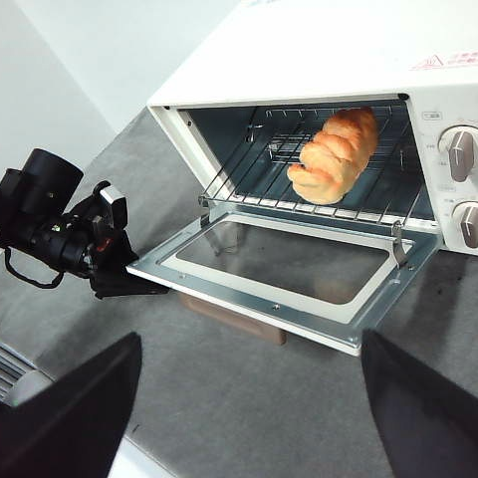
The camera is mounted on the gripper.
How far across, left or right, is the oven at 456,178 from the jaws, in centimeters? right: 14.6 centimeters
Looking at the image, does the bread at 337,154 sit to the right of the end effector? yes
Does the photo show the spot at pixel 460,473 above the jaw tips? no
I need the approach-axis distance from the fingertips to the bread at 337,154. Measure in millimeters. approx. 305 millimeters
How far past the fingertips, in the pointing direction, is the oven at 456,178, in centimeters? approx. 20.7 centimeters
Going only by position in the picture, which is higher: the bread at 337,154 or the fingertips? the bread at 337,154
